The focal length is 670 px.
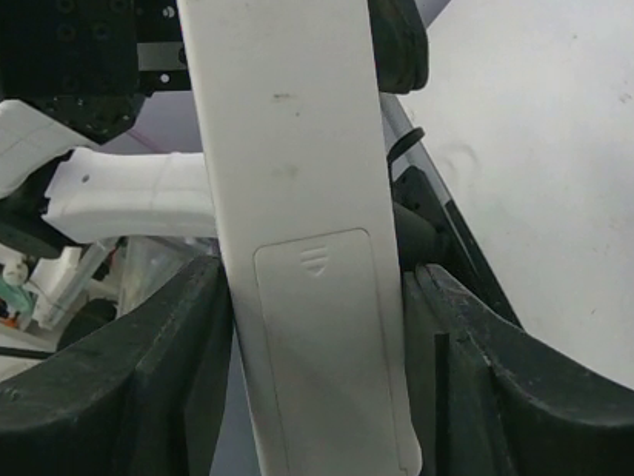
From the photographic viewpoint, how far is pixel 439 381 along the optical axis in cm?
11.2

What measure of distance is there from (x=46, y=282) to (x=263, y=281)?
1444 millimetres

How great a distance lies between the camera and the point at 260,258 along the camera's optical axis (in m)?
0.13

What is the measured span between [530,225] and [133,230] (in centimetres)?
28.8

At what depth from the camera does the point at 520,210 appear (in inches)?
17.85

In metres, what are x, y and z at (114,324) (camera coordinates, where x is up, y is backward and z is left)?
(-0.013, -0.104, 0.031)

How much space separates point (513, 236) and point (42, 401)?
1.345 feet

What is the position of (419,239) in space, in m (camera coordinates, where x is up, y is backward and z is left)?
(-0.001, -0.476, -0.073)

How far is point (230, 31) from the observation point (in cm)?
12.1

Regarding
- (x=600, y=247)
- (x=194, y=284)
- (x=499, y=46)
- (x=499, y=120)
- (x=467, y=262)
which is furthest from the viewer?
(x=499, y=46)

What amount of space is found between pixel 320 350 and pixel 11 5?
0.13 metres

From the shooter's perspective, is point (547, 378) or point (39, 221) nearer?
point (547, 378)

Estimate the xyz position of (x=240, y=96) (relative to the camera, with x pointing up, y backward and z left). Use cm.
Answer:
(2.7, -12.5, 1.4)

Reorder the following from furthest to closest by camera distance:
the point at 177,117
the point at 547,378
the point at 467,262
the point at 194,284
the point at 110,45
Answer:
the point at 177,117
the point at 467,262
the point at 110,45
the point at 194,284
the point at 547,378

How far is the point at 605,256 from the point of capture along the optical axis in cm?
38.1

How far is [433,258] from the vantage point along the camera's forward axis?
47.9cm

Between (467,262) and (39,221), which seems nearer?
(467,262)

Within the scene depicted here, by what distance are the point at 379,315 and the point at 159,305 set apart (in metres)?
0.05

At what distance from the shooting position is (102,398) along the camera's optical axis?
7.4cm

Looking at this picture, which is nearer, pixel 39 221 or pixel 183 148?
pixel 39 221

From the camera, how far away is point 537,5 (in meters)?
0.54

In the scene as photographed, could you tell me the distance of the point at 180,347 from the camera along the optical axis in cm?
10.3

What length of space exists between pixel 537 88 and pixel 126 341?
45.8 centimetres
